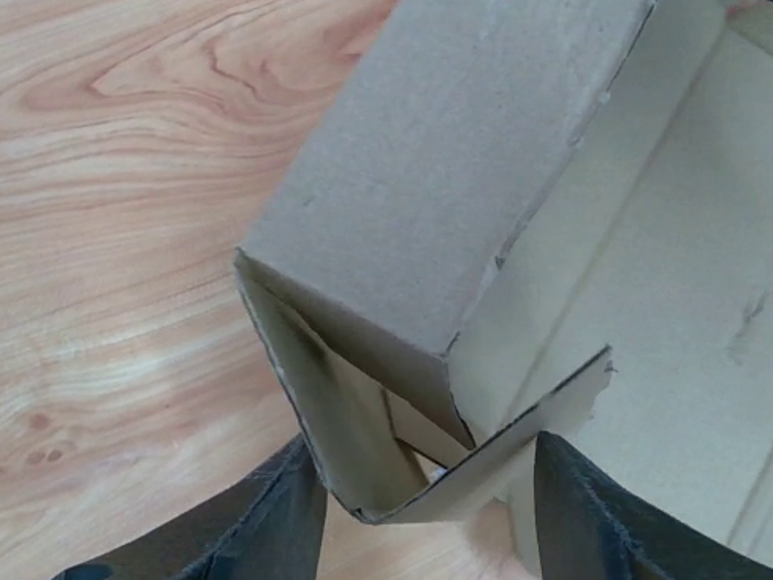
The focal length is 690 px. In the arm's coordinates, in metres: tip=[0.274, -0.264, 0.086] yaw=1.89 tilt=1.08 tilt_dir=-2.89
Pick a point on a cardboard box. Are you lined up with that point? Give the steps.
Cardboard box: at (621, 165)
Spot straight below the gripper: (396, 461)
Offset right in the picture ≈ 0.078 m
Offset up in the picture ≈ 0.106 m
Picture right, in the arm's axes = (cos(yaw), sin(yaw)) = (cos(1.89), sin(1.89)) = (-0.314, 0.949)
Picture up, in the arm's axes = (-sin(yaw), cos(yaw)) = (-0.949, -0.314)
Move = offset right × picture right + offset up × picture up = 0.078 × (-0.314, 0.949) + 0.106 × (-0.949, -0.314) = (-0.125, 0.041) m
New position = tip + move = (0.274, -0.264) + (-0.125, 0.041) = (0.149, -0.223) m
Distance to move = √((-0.125)² + 0.041²) = 0.132 m
Lined up (within 0.02 m)? 0.132 ≥ 0.02, so no
